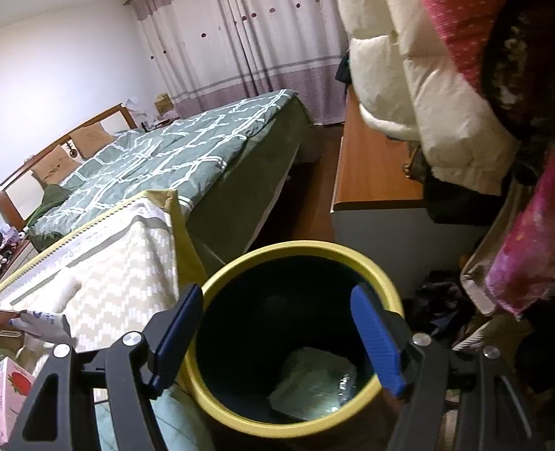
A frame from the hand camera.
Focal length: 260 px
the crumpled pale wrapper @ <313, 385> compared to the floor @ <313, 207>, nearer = crumpled pale wrapper
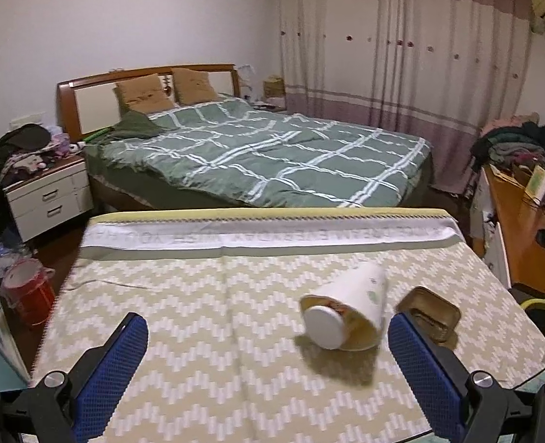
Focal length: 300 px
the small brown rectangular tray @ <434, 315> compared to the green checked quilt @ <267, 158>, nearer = small brown rectangular tray
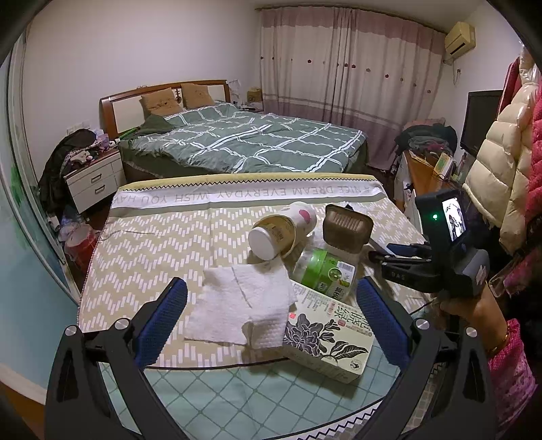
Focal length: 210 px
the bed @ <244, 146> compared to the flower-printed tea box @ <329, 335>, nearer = flower-printed tea box
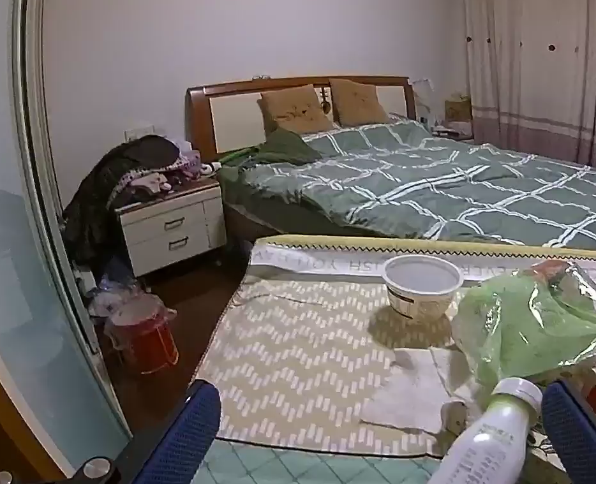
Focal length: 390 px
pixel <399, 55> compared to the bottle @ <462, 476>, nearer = bottle @ <462, 476>
